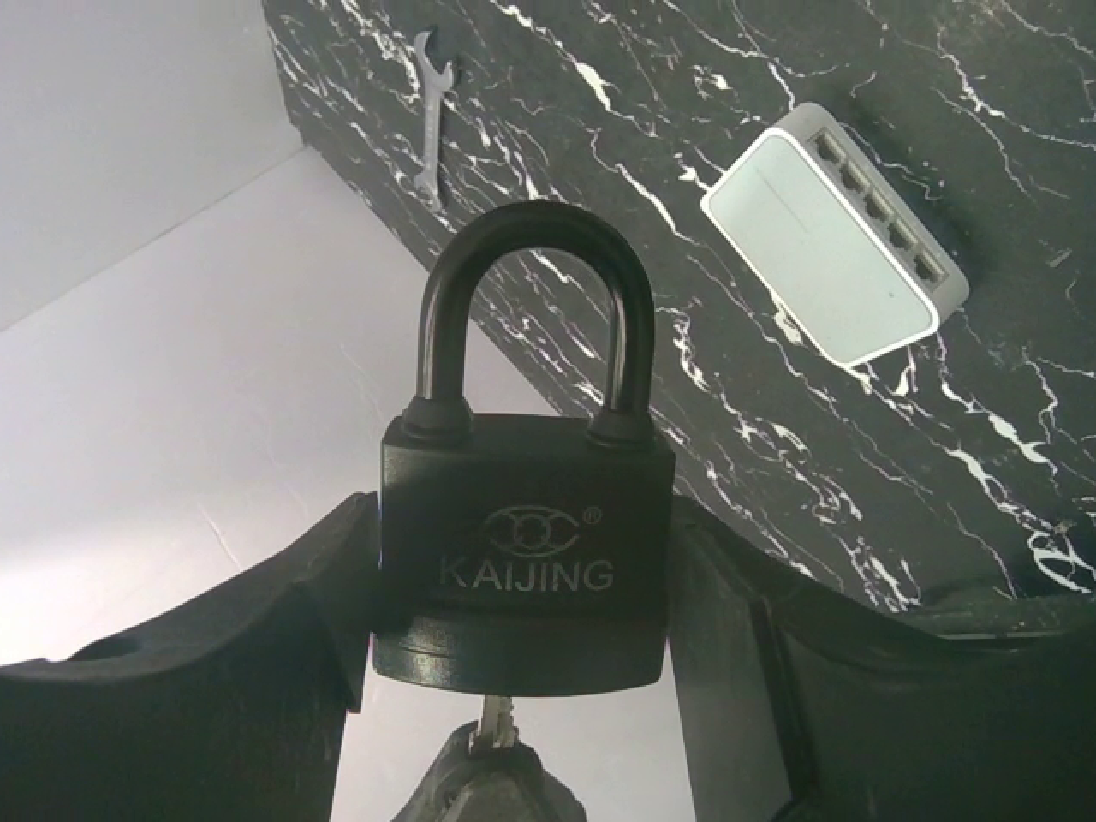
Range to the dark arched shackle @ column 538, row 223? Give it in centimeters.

It's 12.1 centimeters away.

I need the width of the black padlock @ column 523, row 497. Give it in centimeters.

5.0 centimeters wide.

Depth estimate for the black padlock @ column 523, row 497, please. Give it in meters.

0.128 meters, roughly.

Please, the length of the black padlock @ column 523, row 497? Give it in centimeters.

My estimate is 8.8 centimeters.

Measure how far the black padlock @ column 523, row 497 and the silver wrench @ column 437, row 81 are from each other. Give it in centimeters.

Around 43.9 centimeters.

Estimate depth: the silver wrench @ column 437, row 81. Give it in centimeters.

49.2 centimeters or so.

